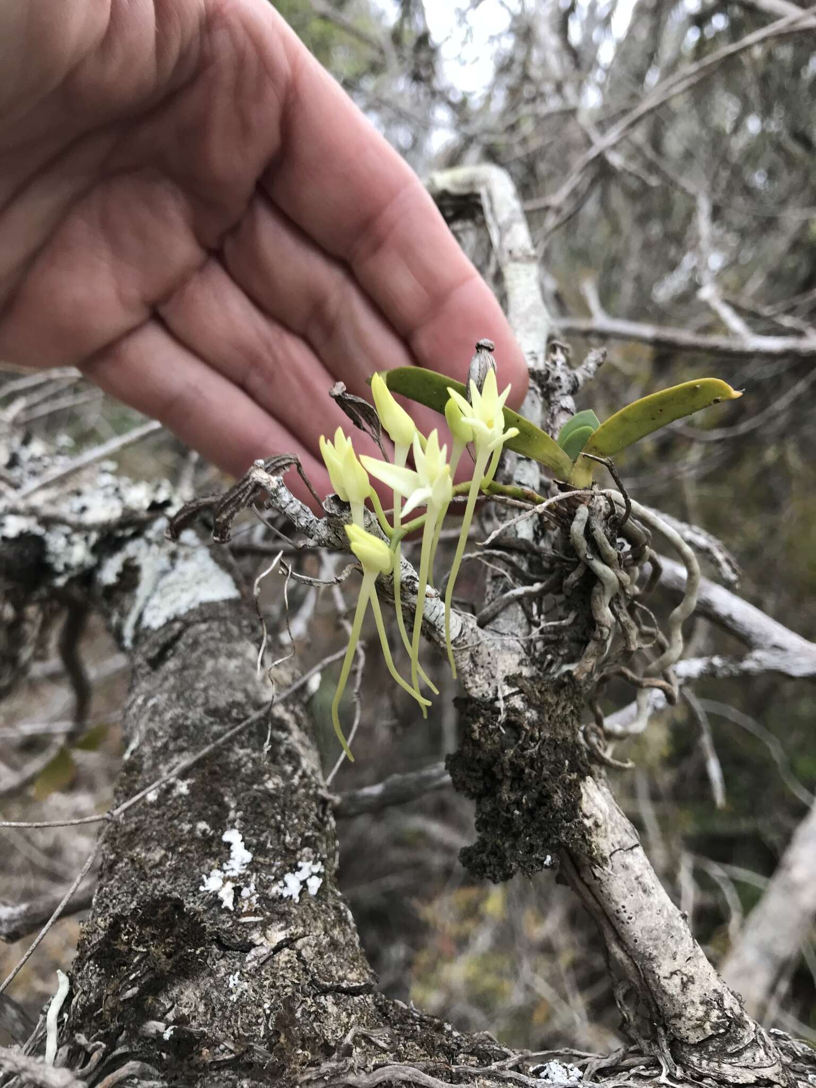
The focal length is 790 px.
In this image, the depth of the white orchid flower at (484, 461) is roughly 0.137 m.
